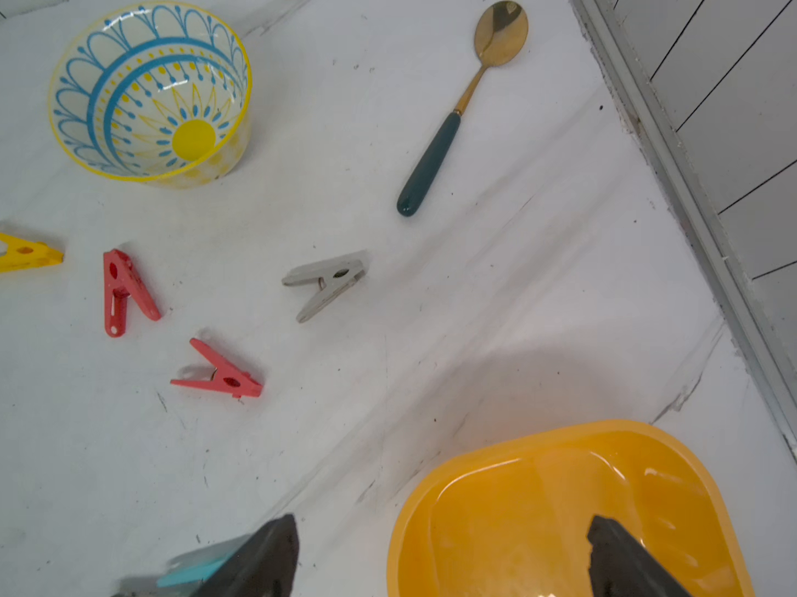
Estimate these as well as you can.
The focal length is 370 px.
Would tapping the patterned bowl located at 149,92 from the left move it closer to the middle of the image?
=> yes
Would the patterned bowl located at 149,92 be cut away before the middle if you cropped the photo bit by bit from its right side?
=> no
If the gripper needs to retreat from the pale grey clothespin located at 325,282, does it go right or left from the camera's viewpoint?
=> right
In pixel coordinates, is x of the pale grey clothespin located at 325,282 minus x of the spoon located at 459,108 positive or negative?
=> negative
